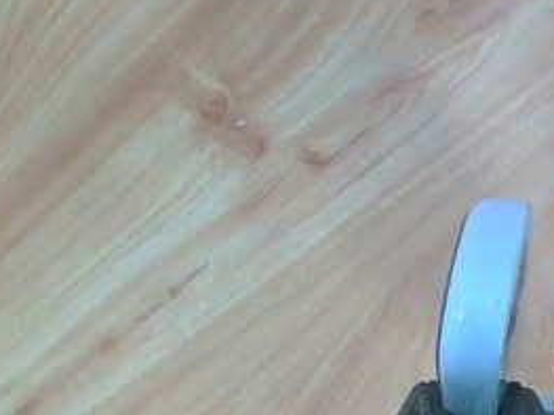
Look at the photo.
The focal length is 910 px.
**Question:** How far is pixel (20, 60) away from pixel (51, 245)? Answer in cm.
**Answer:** 6.6 cm

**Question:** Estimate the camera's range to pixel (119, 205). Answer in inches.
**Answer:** 13.4 in

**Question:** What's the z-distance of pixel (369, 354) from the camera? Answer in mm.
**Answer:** 319 mm

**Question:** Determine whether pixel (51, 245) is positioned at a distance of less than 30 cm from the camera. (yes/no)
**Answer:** no

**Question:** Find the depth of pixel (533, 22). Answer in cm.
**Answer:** 26.5 cm

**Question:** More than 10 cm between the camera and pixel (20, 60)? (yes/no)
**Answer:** yes

